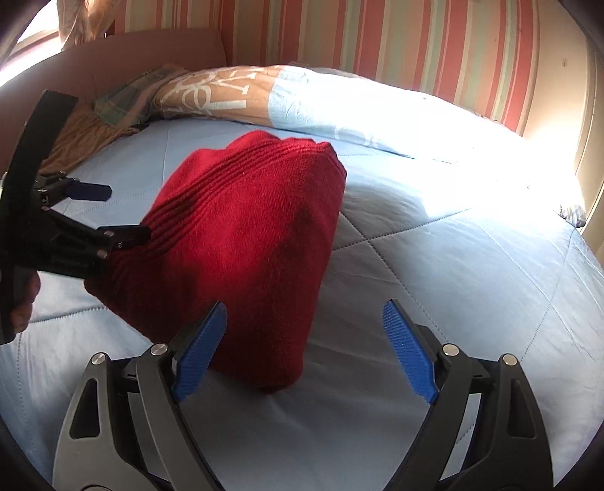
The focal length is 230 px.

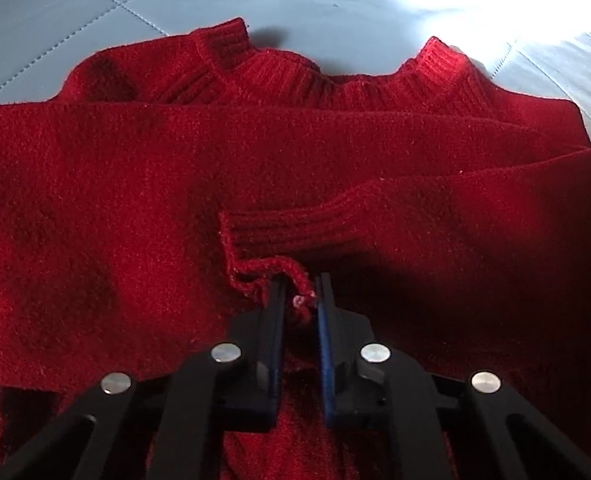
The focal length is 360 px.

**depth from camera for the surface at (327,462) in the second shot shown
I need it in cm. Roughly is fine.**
approx. 12 centimeters

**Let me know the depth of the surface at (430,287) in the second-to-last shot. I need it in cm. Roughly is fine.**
approx. 24 centimeters

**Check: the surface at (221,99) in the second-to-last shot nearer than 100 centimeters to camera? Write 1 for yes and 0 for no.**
1

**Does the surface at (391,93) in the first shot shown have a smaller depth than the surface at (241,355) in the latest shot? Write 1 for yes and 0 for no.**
0

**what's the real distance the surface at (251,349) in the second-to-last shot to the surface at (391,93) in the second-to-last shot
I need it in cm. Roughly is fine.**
approx. 75 centimeters

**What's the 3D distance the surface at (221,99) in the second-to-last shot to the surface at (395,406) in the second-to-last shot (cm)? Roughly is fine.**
approx. 80 centimeters

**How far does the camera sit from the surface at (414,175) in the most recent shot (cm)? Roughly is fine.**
approx. 17 centimeters

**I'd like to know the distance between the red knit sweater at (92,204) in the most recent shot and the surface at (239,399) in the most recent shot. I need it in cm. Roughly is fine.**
approx. 11 centimeters

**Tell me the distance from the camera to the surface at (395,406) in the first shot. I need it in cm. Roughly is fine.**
approx. 14 centimeters

